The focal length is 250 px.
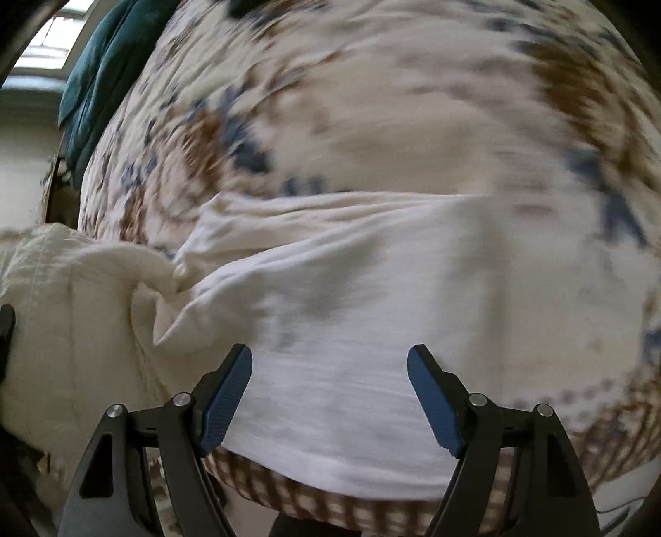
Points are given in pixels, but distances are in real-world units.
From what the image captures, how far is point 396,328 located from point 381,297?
2.3cm

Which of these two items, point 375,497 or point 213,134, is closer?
point 375,497

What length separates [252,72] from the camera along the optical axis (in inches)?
9.24

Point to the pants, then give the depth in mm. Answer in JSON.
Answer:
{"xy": [372, 288], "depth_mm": 171}

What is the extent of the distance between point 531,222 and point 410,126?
0.379ft

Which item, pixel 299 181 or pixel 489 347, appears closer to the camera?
pixel 489 347

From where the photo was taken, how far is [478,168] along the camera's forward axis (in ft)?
0.478

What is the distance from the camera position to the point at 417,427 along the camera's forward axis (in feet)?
0.500

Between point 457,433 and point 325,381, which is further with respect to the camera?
point 325,381

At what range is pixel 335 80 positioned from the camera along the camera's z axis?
7.44 inches

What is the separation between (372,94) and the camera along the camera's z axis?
0.575 feet

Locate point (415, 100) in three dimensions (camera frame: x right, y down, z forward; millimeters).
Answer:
(72, -151, 161)

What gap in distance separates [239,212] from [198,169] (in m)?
0.113

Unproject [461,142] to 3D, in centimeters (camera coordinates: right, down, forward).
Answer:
(9.9, -10.4, 14.9)

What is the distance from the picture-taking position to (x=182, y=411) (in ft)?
0.218

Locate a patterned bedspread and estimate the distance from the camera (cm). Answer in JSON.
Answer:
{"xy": [330, 83], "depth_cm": 19.1}

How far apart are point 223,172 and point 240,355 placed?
222 mm

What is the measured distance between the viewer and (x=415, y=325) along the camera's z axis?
15.7 cm

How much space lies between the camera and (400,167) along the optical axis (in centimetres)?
16.9
